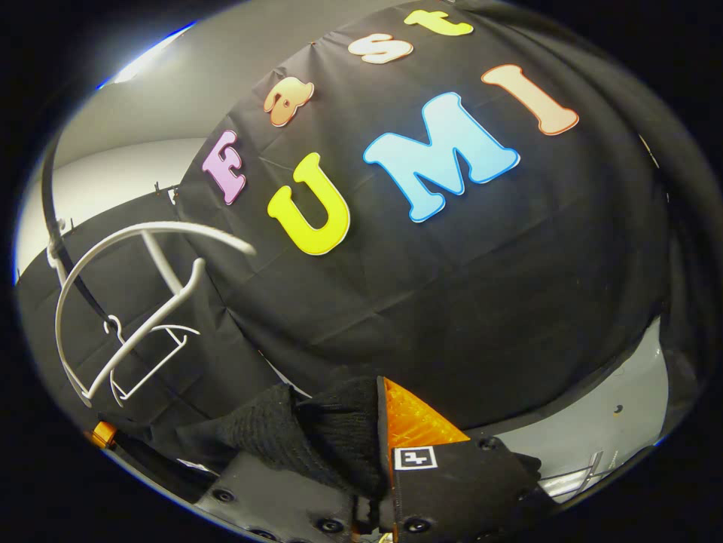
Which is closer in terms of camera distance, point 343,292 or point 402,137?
point 402,137

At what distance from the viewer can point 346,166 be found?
603 millimetres

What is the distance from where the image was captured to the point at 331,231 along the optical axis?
0.670 m

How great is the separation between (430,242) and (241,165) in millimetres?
736

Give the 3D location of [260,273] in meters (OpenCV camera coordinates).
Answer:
(-0.352, 0.006, 0.790)

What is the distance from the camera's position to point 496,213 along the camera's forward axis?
0.491 m

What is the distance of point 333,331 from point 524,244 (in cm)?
62.6

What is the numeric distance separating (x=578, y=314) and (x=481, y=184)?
505mm

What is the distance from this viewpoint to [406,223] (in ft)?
1.936

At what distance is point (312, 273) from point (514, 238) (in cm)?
57.4

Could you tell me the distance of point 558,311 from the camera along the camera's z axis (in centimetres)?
49.2

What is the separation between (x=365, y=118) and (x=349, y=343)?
76.7 centimetres

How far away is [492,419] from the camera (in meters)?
0.741

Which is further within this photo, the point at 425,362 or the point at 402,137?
the point at 425,362

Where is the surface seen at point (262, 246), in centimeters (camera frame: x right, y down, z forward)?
(-34.0, -9.6, 77.3)

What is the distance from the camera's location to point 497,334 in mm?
580

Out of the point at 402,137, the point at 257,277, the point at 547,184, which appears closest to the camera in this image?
the point at 547,184

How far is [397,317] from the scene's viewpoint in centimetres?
66.7

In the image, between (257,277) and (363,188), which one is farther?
(257,277)

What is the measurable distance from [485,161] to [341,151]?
38.2cm

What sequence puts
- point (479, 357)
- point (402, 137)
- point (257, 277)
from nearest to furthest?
point (402, 137) → point (479, 357) → point (257, 277)

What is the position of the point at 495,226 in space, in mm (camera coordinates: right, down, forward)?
(318, -124, 503)

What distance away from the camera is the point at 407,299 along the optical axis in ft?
2.113
